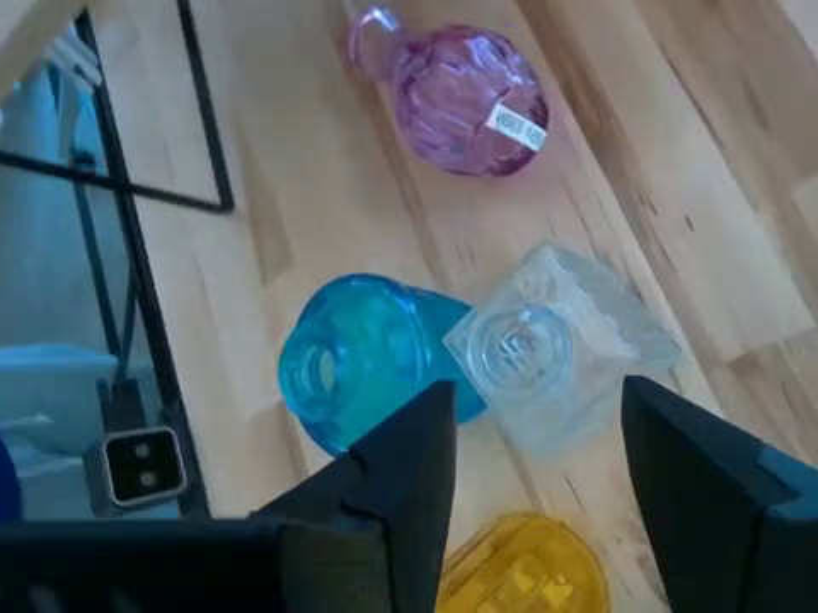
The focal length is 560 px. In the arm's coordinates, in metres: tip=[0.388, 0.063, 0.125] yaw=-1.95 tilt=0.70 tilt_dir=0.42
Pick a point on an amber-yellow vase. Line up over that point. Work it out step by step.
Amber-yellow vase: pixel (520, 571)
Going straight down, the gripper lands at: (683, 383)
Gap right in the image ~ -0.050 m
Gap up in the image ~ -0.068 m
Image right, in the arm's axes = (cos(yaw), sin(yaw)) = (cos(-1.95), sin(-1.95)) = (-0.370, -0.929)
Image up, in the arm's axes = (-sin(yaw), cos(yaw)) = (0.929, -0.370)
Move = gap right * image right + gap up * image up = -0.050 * (-0.370, -0.929) + (-0.068) * (0.929, -0.370) = (-0.045, 0.072) m
Target = tip + move = (0.388, 0.063) + (-0.045, 0.072) = (0.343, 0.135) m
Distance to move = sqrt((-0.045)**2 + 0.072**2) = 0.085 m
Lined up before the move (within 0.02 m)? 0.085 >= 0.02, so no
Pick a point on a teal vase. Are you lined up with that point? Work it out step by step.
Teal vase: pixel (355, 361)
Going straight down, the gripper lands at: (683, 383)
Gap right in the image ~ -0.089 m
Gap up in the image ~ 0.008 m
Image right, in the arm's axes = (cos(yaw), sin(yaw)) = (cos(-1.95), sin(-1.95)) = (-0.370, -0.929)
Image up, in the arm's axes = (-sin(yaw), cos(yaw)) = (0.929, -0.370)
Move = gap right * image right + gap up * image up = -0.089 * (-0.370, -0.929) + 0.008 * (0.929, -0.370) = (0.040, 0.080) m
Target = tip + move = (0.388, 0.063) + (0.040, 0.080) = (0.428, 0.143) m
Distance to move = sqrt(0.040**2 + 0.080**2) = 0.089 m
Lined up (within 0.02 m)? 0.089 >= 0.02, so no
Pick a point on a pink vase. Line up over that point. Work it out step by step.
Pink vase: pixel (462, 92)
Going straight down, the gripper lands at: (683, 383)
Gap right in the image ~ -0.068 m
Gap up in the image ~ 0.114 m
Image right, in the arm's axes = (cos(yaw), sin(yaw)) = (cos(-1.95), sin(-1.95)) = (-0.370, -0.929)
Image up, in the arm's axes = (-sin(yaw), cos(yaw)) = (0.929, -0.370)
Move = gap right * image right + gap up * image up = -0.068 * (-0.370, -0.929) + 0.114 * (0.929, -0.370) = (0.131, 0.021) m
Target = tip + move = (0.388, 0.063) + (0.131, 0.021) = (0.519, 0.084) m
Distance to move = sqrt(0.131**2 + 0.021**2) = 0.133 m
Lined up before the move (within 0.02 m)? 0.133 >= 0.02, so no
